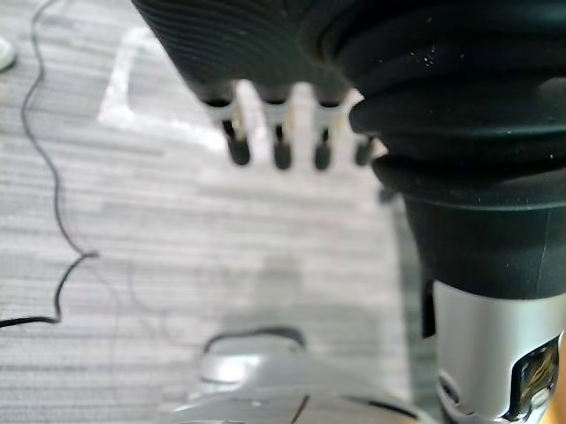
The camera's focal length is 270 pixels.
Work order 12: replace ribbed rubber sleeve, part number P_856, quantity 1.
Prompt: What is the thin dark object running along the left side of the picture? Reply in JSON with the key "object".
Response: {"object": "black cable"}

Prompt: Compared with the floor at (133,230), is the spot at pixel (396,27) closer to the camera? True or false?
Response: True.

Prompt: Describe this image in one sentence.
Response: A close-up view looks down past black and silver machine parts toward a blurry grey floor.

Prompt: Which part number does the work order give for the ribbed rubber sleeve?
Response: P_856

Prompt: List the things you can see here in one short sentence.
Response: There is a grey streaked floor, a black cable, a ribbed black sleeve on a silver part, and a dark piece with several prongs.

